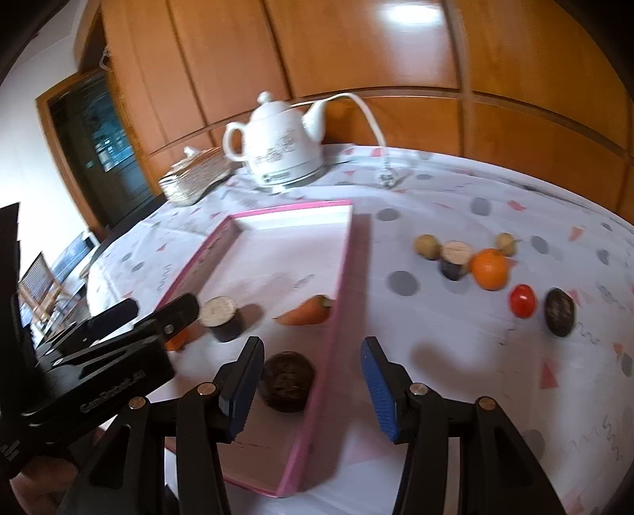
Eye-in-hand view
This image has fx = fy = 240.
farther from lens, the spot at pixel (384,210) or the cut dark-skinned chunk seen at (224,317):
spot at pixel (384,210)
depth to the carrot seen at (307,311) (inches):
7.2
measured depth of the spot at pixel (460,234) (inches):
9.7
